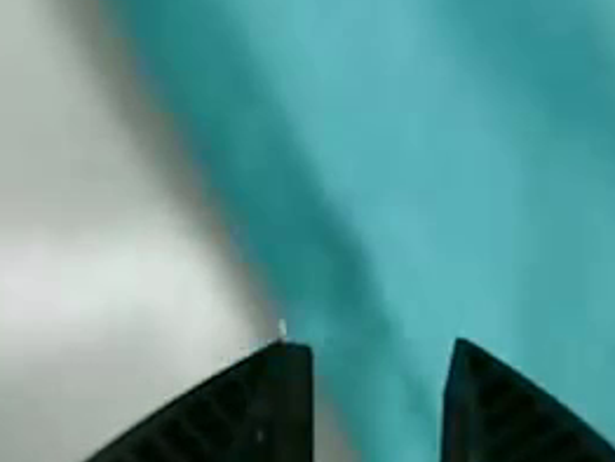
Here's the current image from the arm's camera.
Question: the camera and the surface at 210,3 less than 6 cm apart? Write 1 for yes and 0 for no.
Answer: 0

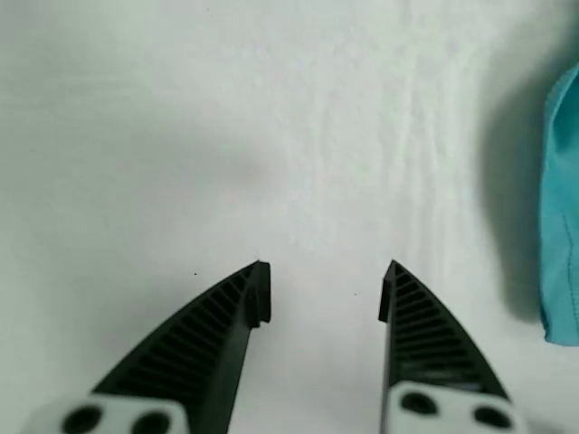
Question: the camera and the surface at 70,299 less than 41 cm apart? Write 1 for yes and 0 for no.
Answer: 1

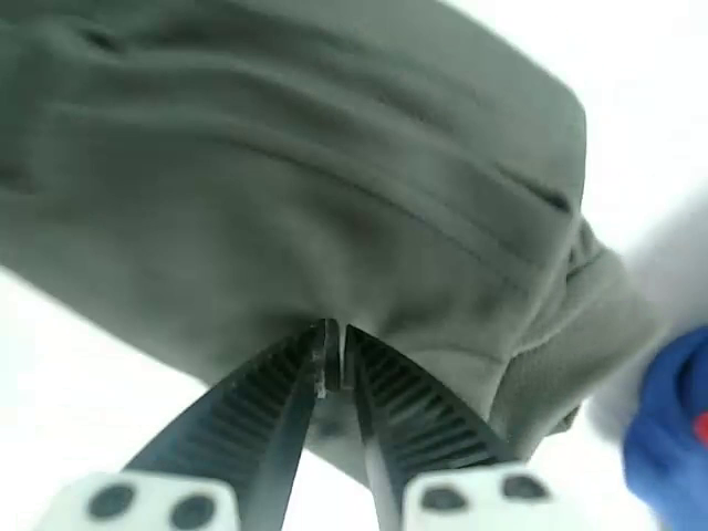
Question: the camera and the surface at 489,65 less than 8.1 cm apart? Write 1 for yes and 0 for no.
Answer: 0

